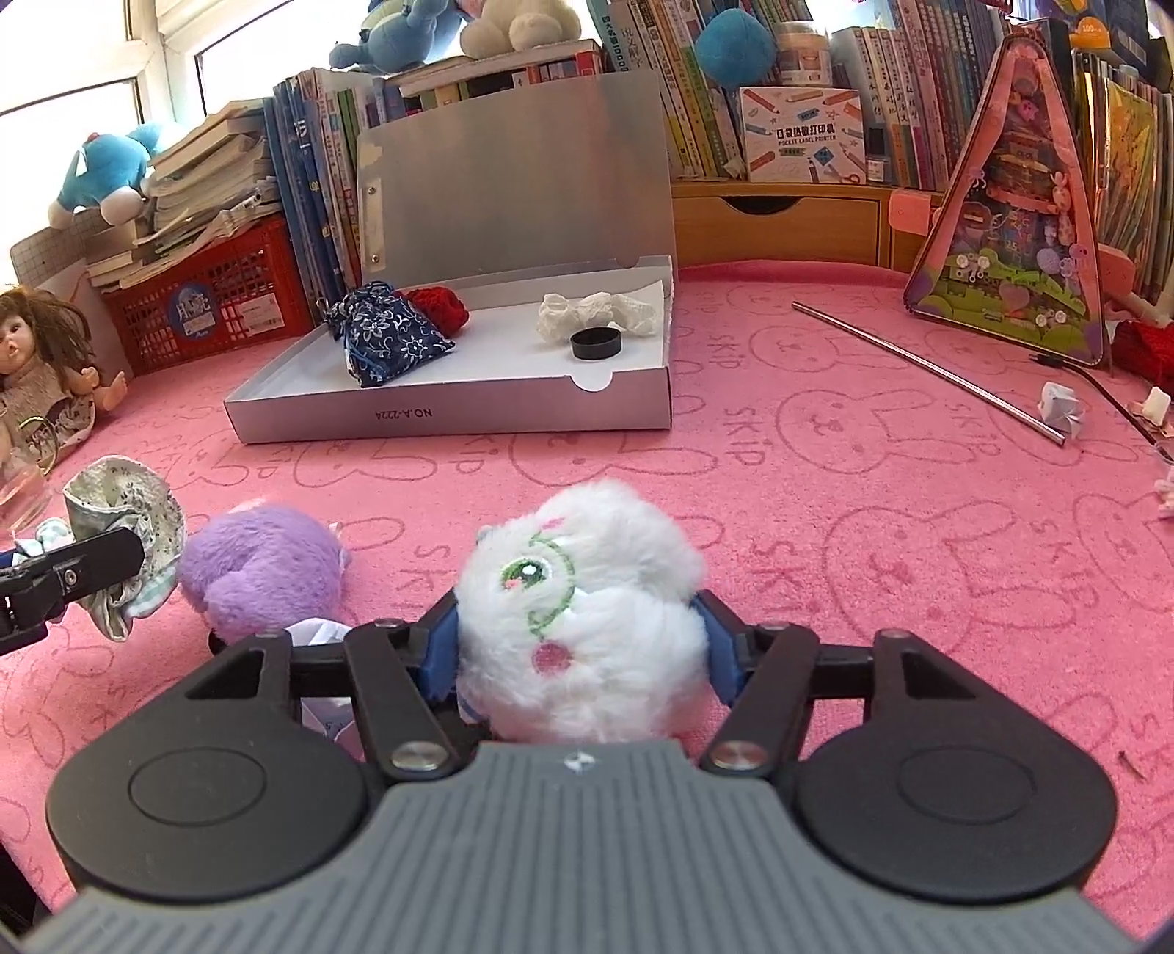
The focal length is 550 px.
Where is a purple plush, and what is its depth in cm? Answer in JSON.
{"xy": [261, 569], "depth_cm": 17.5}
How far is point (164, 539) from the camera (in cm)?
16.7
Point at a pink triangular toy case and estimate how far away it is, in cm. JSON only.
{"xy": [1020, 219], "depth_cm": 27.9}
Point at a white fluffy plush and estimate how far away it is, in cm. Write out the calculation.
Position in the image: (579, 609)
Endpoints: (458, 614), (694, 609)
Apparent size = √((694 − 458)² + (614 − 609)²) = 236 px
True size ≈ 5.4 cm
Distance = focal length × true size ÷ apparent size = 550 × 5.4 ÷ 236 = 12.6 cm
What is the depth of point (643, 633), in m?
0.110
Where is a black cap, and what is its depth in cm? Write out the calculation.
Position in the image: (596, 343)
Endpoints: (571, 346), (621, 340)
Apparent size = √((621 − 571)² + (346 − 340)²) = 50 px
True size ≈ 3.3 cm
Distance = focal length × true size ÷ apparent size = 550 × 3.3 ÷ 50 = 36.3 cm
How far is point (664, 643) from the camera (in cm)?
11.0
